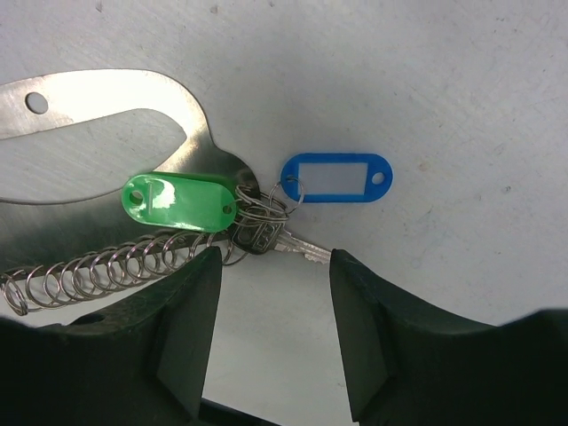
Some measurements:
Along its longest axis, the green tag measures 4.9 cm.
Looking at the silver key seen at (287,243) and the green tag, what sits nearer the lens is the green tag.
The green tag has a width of 2.3 cm.
